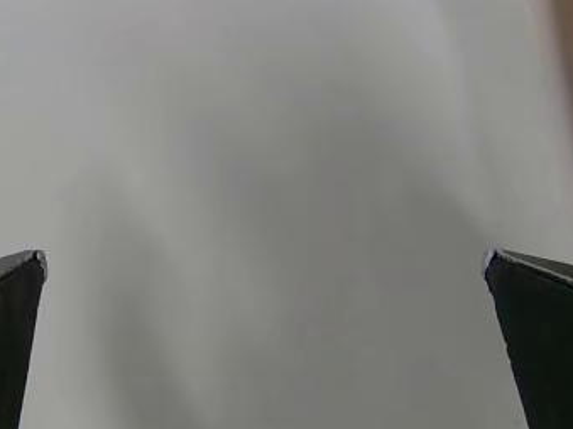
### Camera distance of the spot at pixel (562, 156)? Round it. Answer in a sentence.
It's roughly 16 cm from the lens.

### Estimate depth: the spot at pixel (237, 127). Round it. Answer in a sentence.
The spot at pixel (237, 127) sits about 17 cm away.

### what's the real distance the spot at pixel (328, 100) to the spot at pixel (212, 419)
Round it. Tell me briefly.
8 cm

